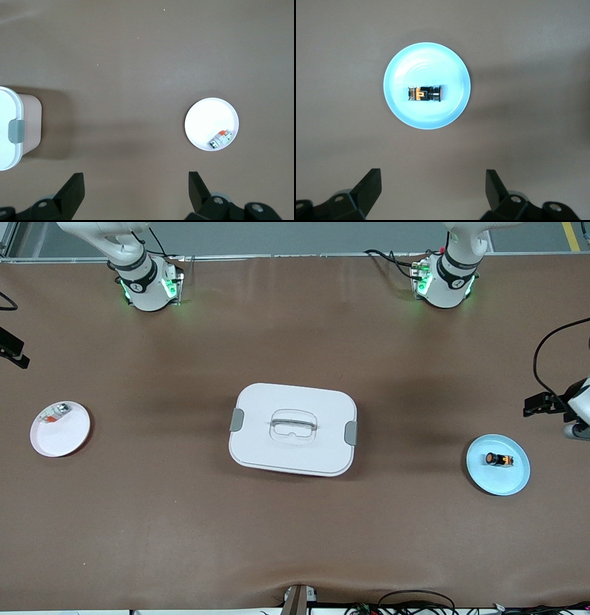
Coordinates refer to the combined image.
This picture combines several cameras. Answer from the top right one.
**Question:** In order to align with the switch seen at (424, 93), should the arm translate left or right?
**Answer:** I'd say left.

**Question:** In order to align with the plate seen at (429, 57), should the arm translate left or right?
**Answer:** I'd say left.

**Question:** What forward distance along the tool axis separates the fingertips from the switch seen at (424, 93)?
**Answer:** 20.5 cm in the pointing direction.

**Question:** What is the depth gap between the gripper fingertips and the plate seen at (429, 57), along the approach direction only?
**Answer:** I'd say 23.0 cm.

